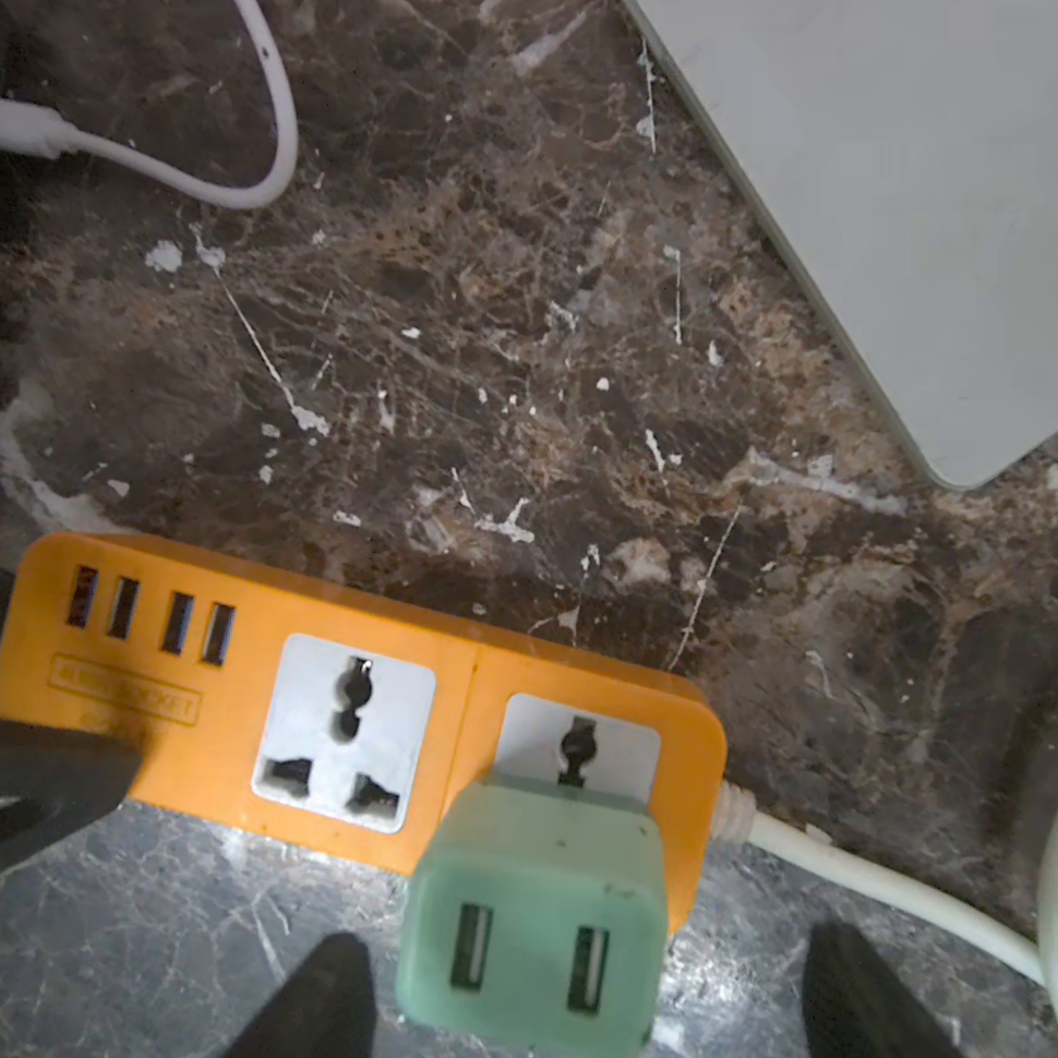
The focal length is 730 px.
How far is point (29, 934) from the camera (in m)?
0.188
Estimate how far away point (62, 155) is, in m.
0.194
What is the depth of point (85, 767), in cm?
14.2
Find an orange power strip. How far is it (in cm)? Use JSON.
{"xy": [463, 718], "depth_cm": 15.7}
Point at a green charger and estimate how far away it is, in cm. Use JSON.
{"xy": [539, 930], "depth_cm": 11.3}
